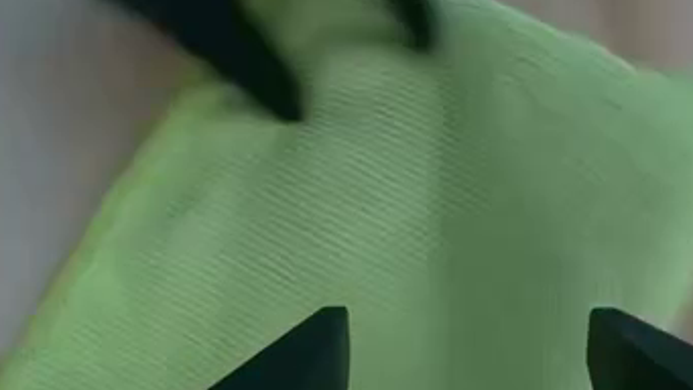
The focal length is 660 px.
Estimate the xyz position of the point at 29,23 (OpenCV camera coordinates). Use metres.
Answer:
(-0.091, -0.049, 0.205)

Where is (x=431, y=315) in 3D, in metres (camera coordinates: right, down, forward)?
(0.022, 0.031, 0.165)

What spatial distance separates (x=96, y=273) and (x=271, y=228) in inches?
1.98

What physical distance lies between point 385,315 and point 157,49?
98 mm

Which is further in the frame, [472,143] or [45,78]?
[45,78]

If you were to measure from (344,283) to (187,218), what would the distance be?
47 mm

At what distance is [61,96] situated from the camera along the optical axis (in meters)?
0.199

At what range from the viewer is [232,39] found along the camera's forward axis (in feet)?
0.544

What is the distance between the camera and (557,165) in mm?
163

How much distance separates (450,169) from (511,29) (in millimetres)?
40

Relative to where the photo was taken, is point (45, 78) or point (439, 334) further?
point (45, 78)

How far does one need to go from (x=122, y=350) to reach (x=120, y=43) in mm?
86

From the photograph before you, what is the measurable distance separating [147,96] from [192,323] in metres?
0.065

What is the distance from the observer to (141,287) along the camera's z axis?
7.24 inches

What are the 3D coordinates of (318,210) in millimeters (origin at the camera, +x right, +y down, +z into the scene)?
(-7, 4, 176)

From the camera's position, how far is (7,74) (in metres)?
0.204

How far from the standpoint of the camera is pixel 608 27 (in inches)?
6.55

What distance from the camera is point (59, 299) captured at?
189 millimetres

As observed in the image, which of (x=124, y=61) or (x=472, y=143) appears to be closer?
(x=472, y=143)

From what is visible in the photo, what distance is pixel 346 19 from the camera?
0.181m

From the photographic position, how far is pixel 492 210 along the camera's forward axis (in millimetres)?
166
